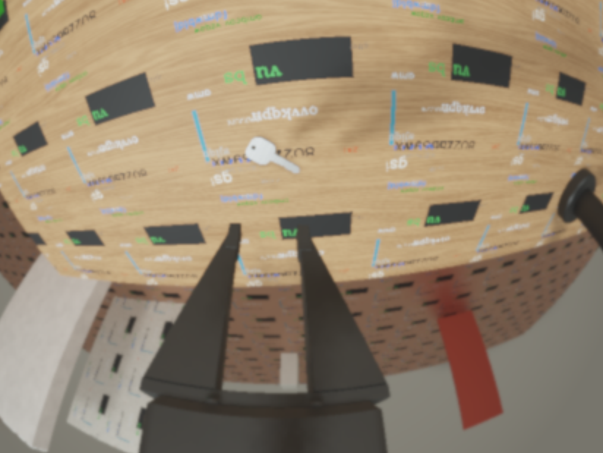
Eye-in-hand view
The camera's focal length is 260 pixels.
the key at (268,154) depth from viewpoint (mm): 197
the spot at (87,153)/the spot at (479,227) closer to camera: spot at (87,153)
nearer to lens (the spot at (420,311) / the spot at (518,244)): spot at (518,244)
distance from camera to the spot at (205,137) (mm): 187
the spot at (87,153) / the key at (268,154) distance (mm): 183
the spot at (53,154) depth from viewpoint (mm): 177
